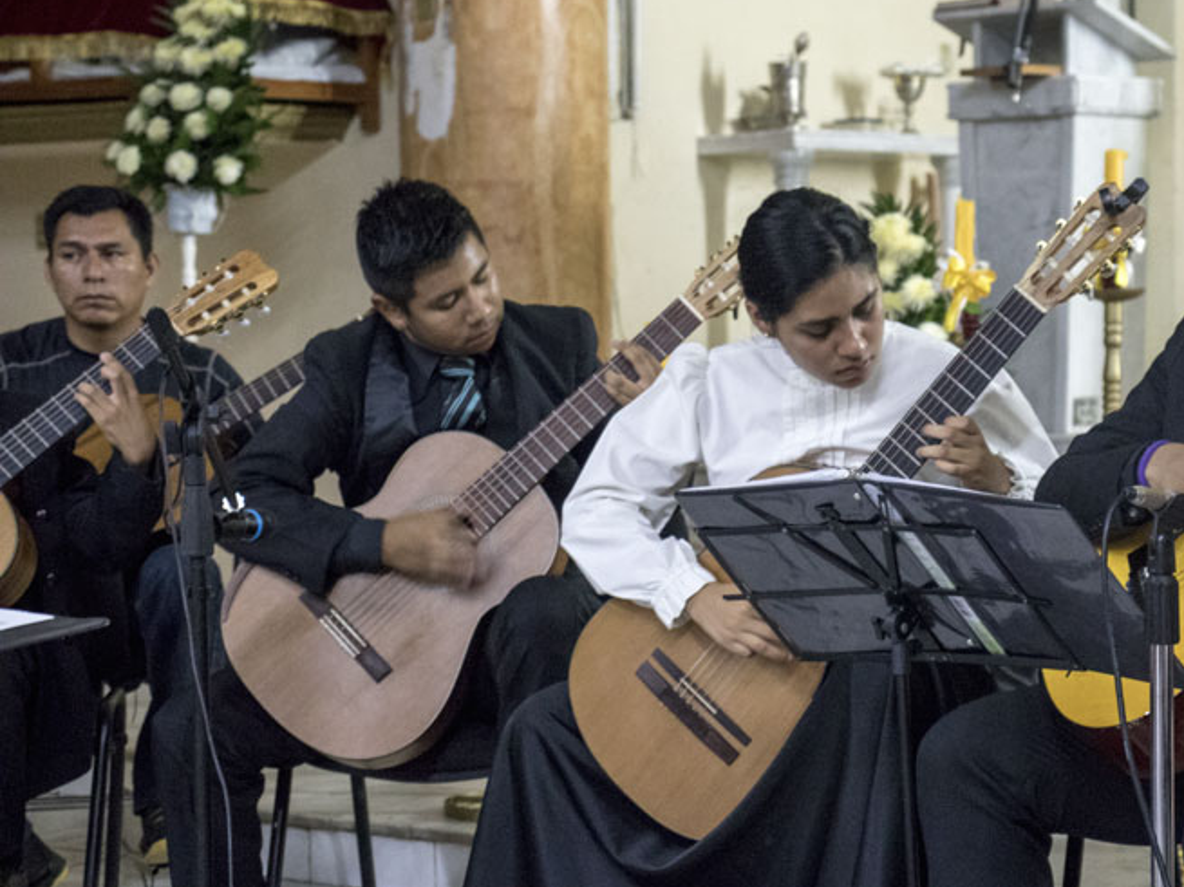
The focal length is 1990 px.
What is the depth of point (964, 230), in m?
4.941
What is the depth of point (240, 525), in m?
3.250
